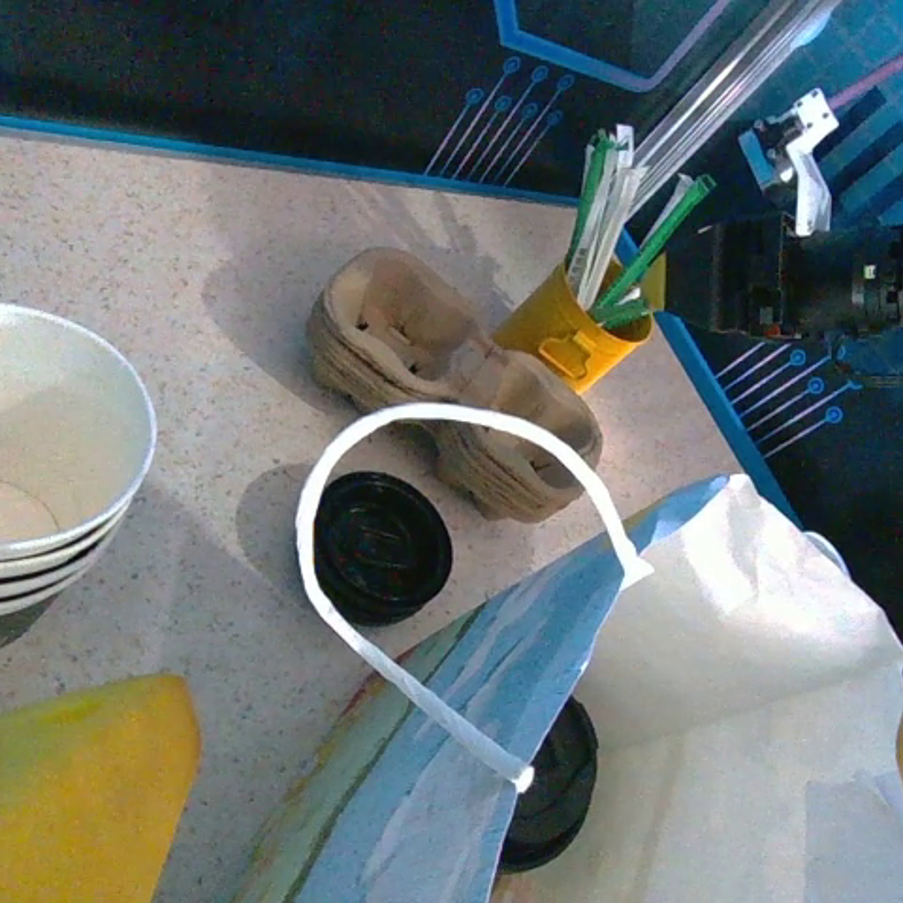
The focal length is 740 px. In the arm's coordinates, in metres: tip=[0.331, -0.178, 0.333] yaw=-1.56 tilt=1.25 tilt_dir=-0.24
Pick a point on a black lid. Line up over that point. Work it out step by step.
Black lid: pixel (382, 546)
Going straight down, the gripper lands: below the image
Gap right in the image ~ 0.090 m
Gap up in the image ~ 0.204 m
Image right, in the arm's axes = (cos(yaw), sin(yaw)) = (cos(-1.56), sin(-1.56)) = (0.011, -1.000)
Image up, in the arm's axes = (-sin(yaw), cos(yaw)) = (1.000, 0.011)
Move = gap right * image right + gap up * image up = 0.090 * (0.011, -1.000) + 0.204 * (1.000, 0.011) = (0.205, -0.088) m
Goal = tip + move = (0.331, -0.178) + (0.205, -0.088) = (0.536, -0.266) m
Distance to move = sqrt(0.205**2 + (-0.088)**2) = 0.223 m
Lined up to begin with (within 0.02 m)? 0.223 >= 0.02, so no
